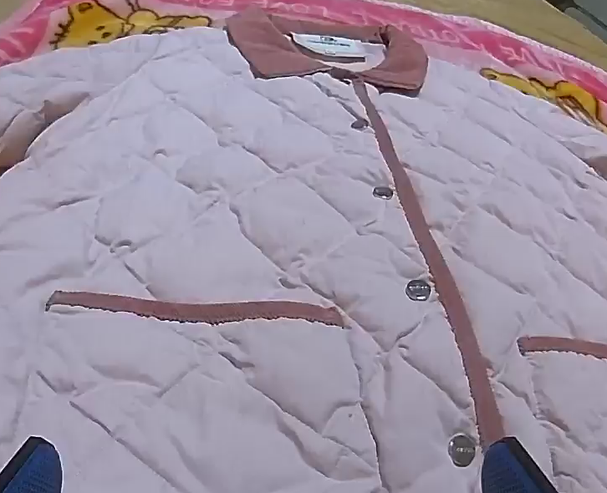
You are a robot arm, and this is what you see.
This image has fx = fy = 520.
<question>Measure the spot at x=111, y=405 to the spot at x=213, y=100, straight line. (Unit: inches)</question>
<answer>12.5in</answer>
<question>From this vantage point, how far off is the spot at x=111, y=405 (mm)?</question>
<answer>183mm</answer>
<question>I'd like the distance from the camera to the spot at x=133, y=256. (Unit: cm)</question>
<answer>26.5cm</answer>
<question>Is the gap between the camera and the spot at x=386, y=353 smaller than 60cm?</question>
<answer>Yes</answer>
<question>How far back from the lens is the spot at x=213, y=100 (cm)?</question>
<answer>43.7cm</answer>
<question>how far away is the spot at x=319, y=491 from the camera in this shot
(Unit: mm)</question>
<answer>180mm</answer>
